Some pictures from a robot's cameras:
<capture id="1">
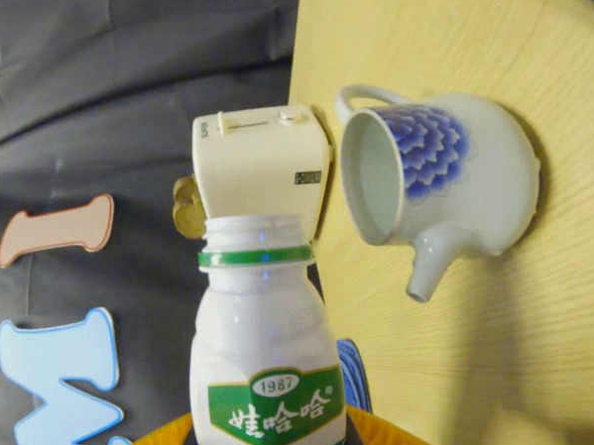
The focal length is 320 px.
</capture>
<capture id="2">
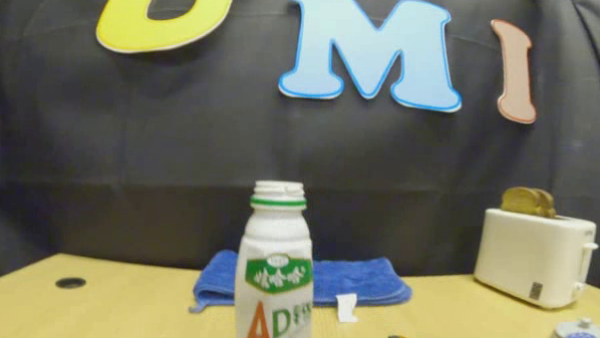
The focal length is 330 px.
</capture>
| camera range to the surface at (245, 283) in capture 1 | 9.1 cm. |
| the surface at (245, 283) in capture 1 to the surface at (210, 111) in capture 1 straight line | 77.0 cm. |
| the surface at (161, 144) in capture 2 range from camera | 52.7 cm. |
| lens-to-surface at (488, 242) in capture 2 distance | 49.6 cm. |
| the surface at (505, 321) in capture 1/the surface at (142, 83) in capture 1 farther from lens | The surface at (142, 83) in capture 1. |
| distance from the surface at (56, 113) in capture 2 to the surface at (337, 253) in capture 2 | 65.0 cm. |
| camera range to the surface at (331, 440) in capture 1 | 8.4 cm. |
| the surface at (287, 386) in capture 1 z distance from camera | 8.0 cm. |
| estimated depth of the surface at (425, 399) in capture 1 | 20.5 cm. |
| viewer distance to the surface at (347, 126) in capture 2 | 56.5 cm. |
